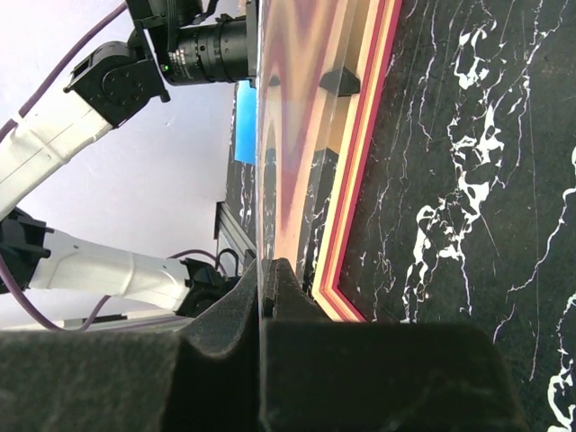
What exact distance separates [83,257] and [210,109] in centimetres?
42.5

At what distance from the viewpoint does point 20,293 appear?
0.424 meters

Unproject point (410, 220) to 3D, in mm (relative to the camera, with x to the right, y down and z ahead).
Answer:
(106, 4, 337)

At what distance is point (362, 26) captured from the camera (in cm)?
37.5

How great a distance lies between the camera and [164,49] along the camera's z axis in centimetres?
38.2

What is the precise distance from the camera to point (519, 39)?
24.5 centimetres

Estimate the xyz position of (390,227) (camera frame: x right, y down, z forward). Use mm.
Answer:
(95, 11, 364)

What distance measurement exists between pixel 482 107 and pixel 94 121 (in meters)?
0.342

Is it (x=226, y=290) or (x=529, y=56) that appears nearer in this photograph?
(x=529, y=56)

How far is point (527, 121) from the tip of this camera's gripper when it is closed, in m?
0.198

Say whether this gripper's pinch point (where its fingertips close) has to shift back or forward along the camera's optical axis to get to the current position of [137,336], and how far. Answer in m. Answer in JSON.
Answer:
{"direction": "back", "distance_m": 0.116}

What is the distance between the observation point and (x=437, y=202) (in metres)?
0.310

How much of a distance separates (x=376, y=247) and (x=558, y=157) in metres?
0.184

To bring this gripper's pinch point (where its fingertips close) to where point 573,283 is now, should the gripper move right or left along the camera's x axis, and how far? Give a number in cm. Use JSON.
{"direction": "right", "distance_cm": 17.0}

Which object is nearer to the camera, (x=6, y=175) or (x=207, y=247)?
(x=6, y=175)

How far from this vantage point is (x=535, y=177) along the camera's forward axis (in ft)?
0.778

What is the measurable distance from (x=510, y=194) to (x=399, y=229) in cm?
11.2

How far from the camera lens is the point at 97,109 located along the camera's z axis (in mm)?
374

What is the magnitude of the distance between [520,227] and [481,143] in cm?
6.5

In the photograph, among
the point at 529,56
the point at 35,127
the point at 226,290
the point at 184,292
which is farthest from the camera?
the point at 226,290

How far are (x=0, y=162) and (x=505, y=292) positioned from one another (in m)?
0.460

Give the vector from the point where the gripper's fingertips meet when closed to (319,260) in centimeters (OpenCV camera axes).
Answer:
(4.3, 3.2, 29.6)

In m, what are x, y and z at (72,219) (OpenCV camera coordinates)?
(-0.437, 0.006, 0.788)

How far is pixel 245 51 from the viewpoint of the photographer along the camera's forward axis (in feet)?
1.219

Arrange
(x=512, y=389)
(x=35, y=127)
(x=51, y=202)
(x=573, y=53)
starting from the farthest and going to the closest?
(x=51, y=202) → (x=35, y=127) → (x=573, y=53) → (x=512, y=389)

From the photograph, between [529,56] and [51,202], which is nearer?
[529,56]

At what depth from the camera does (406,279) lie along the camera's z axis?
0.345 metres
